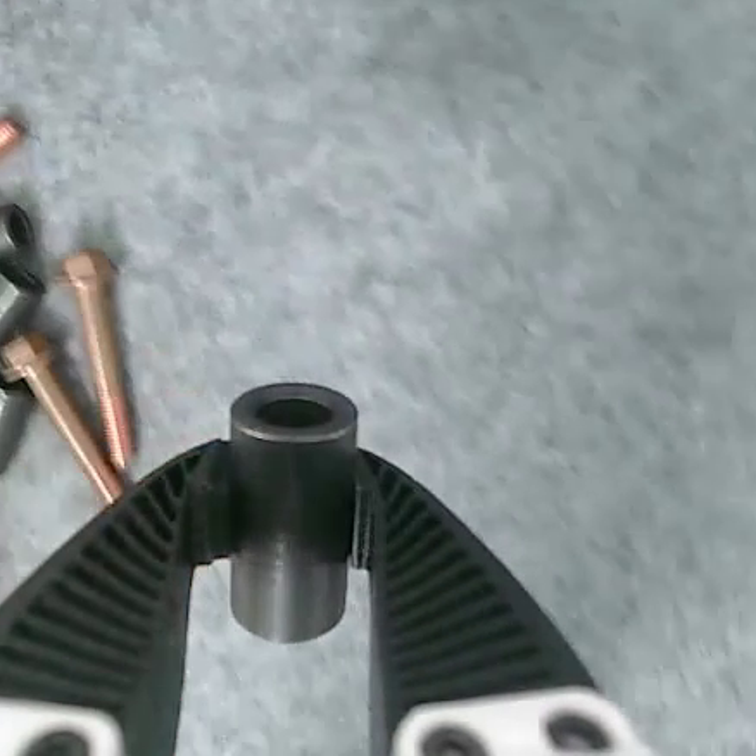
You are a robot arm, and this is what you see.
What gripper opening do I need for the black sleeve at (294,522)? 0.7 inches
How long do you think the black sleeve at (294,522) is? 1.7 inches
